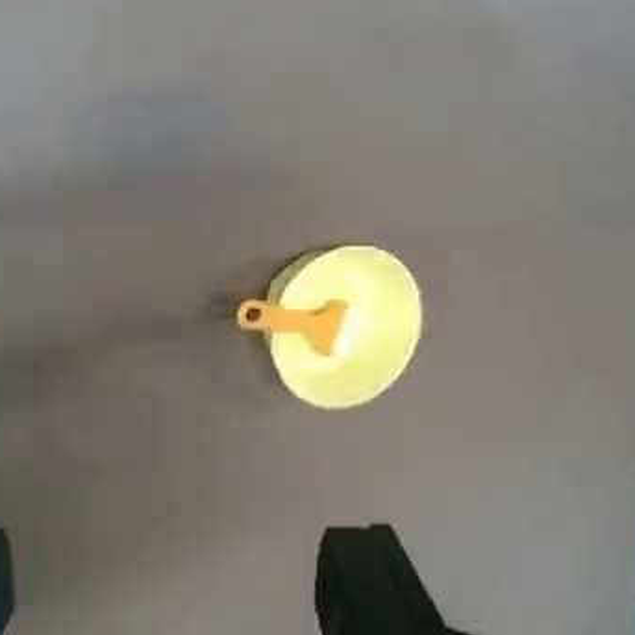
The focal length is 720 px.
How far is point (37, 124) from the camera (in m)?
0.441
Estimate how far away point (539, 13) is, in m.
0.538
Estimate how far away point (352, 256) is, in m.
0.519
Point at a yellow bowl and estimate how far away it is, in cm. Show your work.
Pixel: (361, 276)
Edge pixels: (345, 247), (345, 406)
Size in the image = 406 − 247 = 159 px
True size ≈ 11.6 cm
Distance from the camera = focal length × true size / size in the image = 720 × 11.6 / 159 = 52.5 cm
